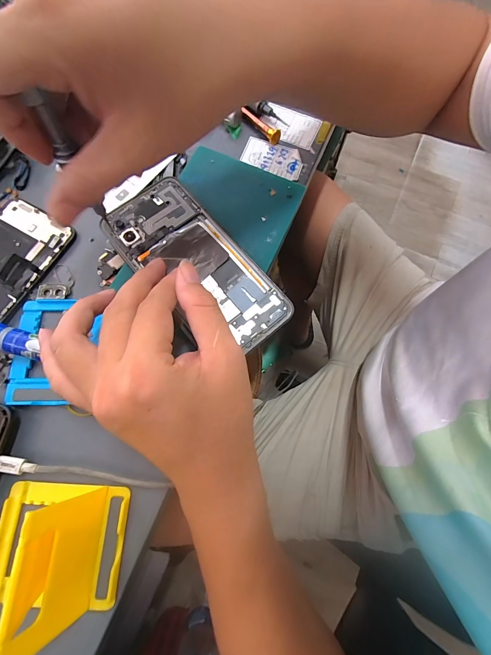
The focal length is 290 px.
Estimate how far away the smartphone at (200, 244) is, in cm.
22.7
